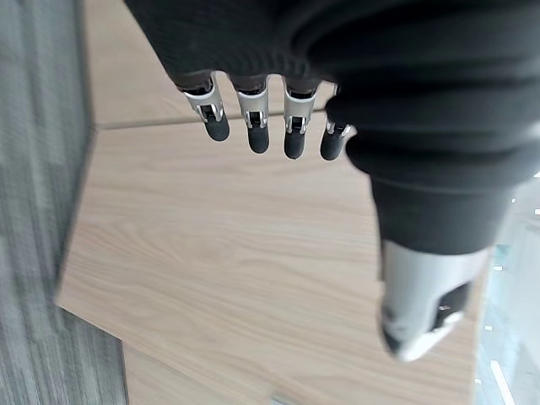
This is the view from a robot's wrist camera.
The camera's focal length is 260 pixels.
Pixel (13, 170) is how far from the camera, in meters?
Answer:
0.559 meters
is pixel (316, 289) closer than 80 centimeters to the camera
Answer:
Yes
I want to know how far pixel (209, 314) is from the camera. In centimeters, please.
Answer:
51.1 centimeters
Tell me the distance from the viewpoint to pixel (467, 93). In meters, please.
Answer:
0.045 meters
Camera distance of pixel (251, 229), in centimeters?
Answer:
45.8 centimeters
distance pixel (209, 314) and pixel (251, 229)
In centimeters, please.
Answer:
19.5 centimeters
